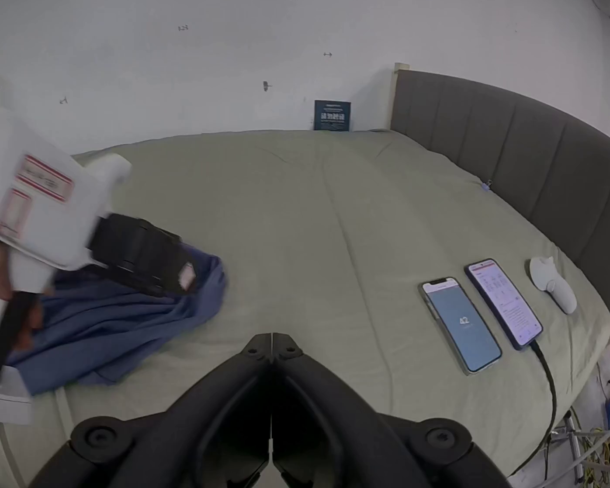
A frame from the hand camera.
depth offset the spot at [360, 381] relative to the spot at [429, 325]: -6 centimetres
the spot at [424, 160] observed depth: 70 centimetres
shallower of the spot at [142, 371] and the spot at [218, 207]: The spot at [142, 371]
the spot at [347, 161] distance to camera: 65 centimetres
